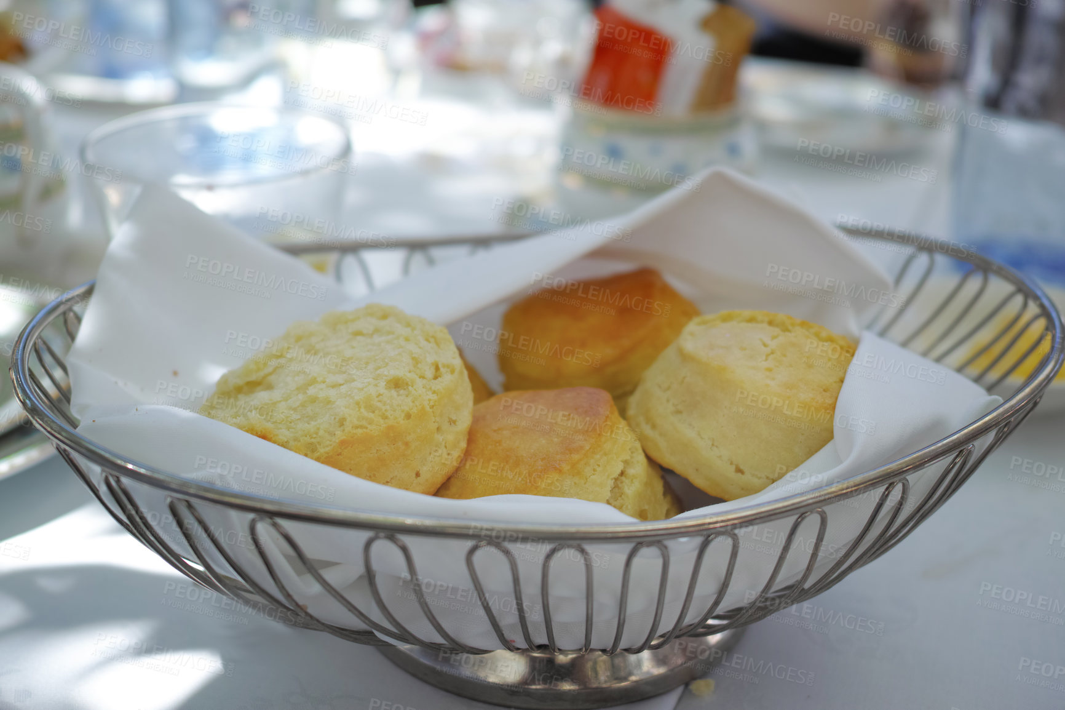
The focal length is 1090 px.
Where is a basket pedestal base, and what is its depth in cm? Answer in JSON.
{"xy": [566, 674], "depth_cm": 23.4}
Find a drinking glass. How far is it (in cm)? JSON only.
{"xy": [227, 167], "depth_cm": 39.9}
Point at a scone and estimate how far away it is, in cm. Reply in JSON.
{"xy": [358, 395], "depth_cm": 23.7}
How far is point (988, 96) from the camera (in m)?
0.430
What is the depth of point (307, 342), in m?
0.260
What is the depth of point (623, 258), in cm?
31.4
